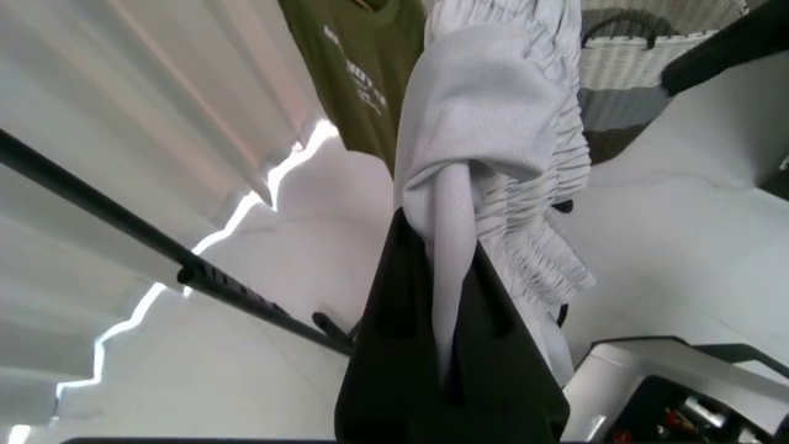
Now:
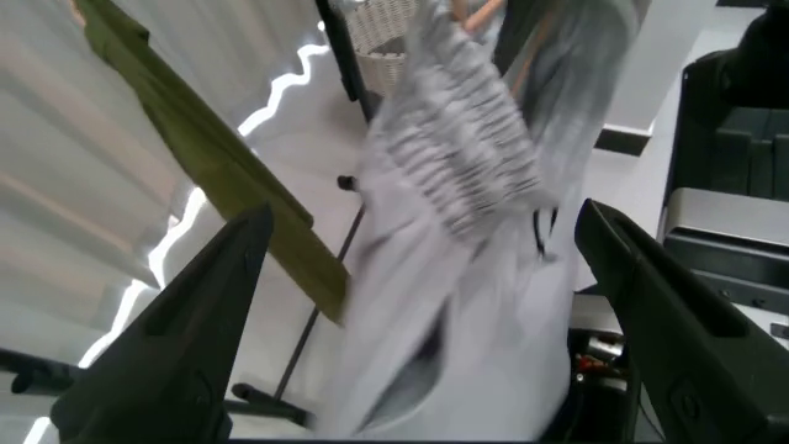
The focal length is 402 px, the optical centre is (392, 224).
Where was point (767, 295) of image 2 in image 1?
out of view
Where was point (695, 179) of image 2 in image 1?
out of view
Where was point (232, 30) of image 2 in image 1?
out of view
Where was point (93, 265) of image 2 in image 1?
[224, 169]
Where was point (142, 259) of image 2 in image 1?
[263, 174]
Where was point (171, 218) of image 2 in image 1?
[296, 144]
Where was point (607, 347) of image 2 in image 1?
[705, 413]
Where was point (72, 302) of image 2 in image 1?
[202, 197]
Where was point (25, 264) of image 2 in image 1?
[176, 155]
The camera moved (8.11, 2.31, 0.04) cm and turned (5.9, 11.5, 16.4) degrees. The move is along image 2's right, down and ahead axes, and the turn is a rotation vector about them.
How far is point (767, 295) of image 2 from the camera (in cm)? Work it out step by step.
Match in image 1: out of view, so can't triangulate
Depth ≈ 37.1 cm
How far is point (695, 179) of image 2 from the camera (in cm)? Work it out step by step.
Match in image 1: out of view, so can't triangulate
Depth ≈ 43.0 cm
